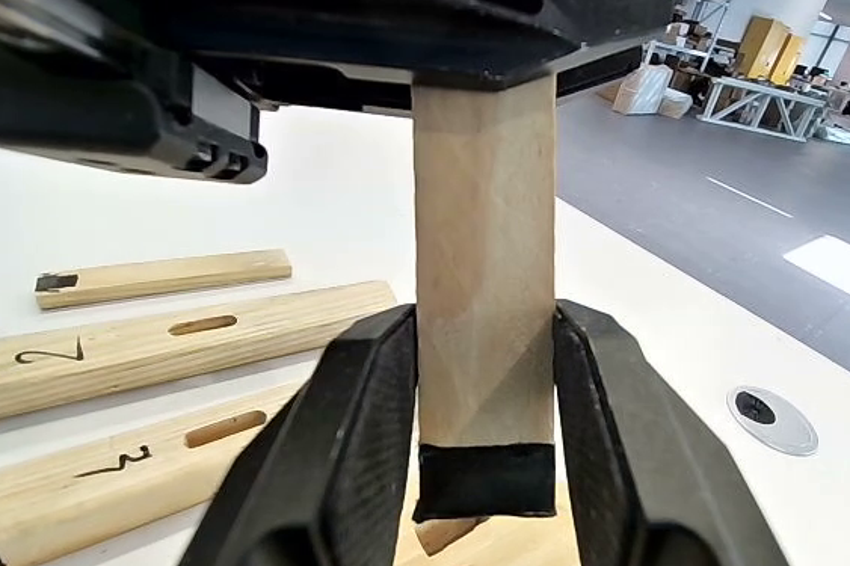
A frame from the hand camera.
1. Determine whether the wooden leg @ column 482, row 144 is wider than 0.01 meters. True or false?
true
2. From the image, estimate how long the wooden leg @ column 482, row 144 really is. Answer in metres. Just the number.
0.084
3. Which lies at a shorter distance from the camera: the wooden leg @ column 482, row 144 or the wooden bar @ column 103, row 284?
wooden leg
